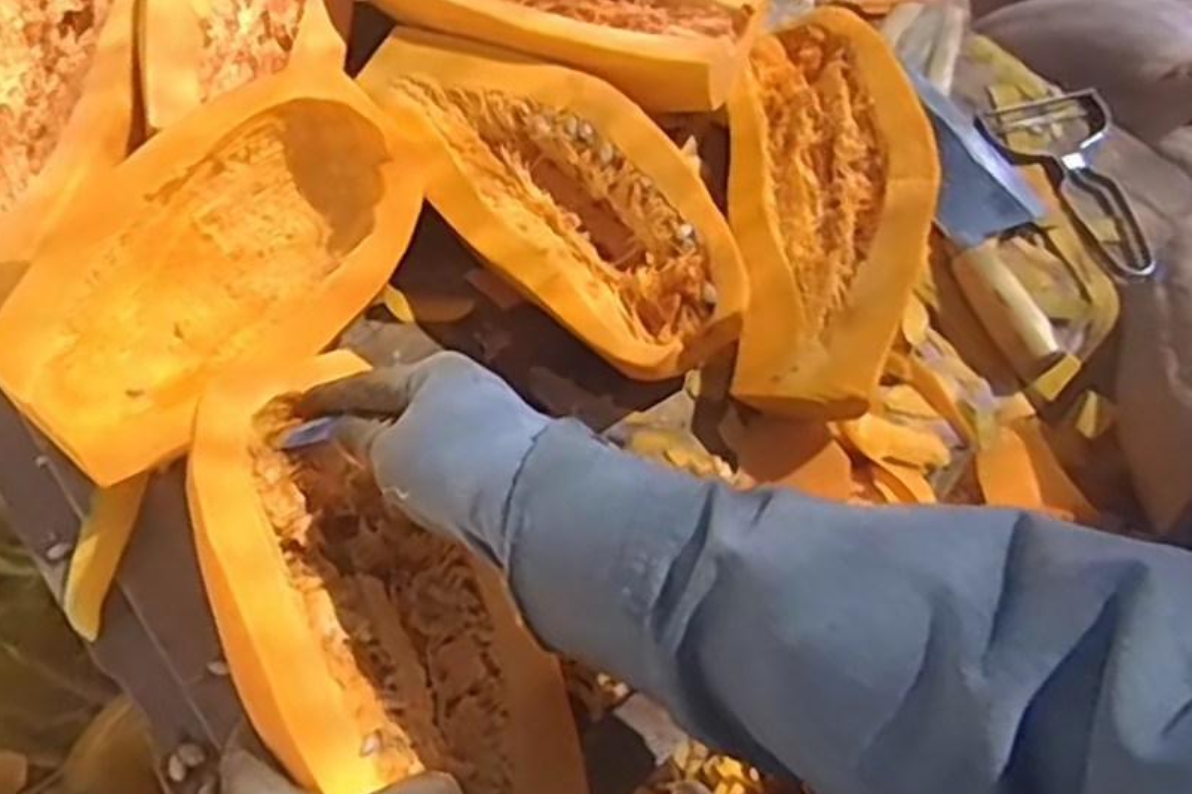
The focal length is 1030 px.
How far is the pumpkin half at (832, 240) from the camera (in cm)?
63.5
